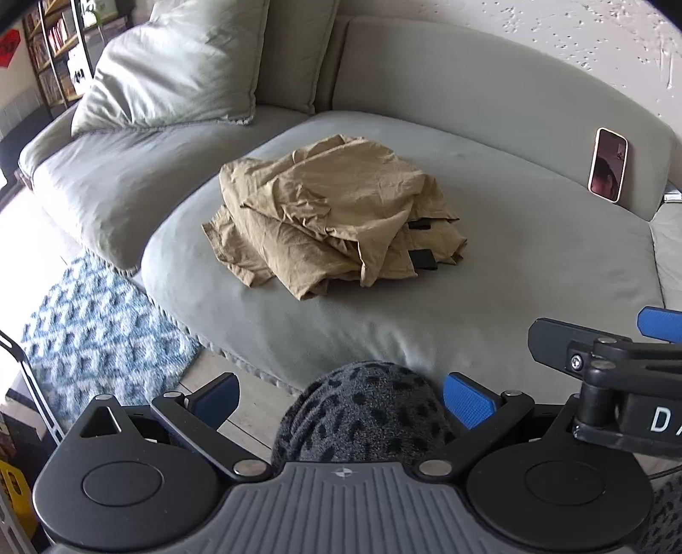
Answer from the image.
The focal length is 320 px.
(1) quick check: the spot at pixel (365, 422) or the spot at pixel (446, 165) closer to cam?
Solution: the spot at pixel (365, 422)
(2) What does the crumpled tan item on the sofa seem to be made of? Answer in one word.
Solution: Fabric
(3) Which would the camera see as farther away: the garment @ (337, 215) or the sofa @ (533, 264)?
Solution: the sofa
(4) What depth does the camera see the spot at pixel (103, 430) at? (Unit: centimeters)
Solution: 6.9 centimeters
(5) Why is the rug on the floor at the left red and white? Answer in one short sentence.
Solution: The rug is actually blue and white, not red and white.
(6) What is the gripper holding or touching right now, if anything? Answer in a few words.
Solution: Nothing, its jaws are empty
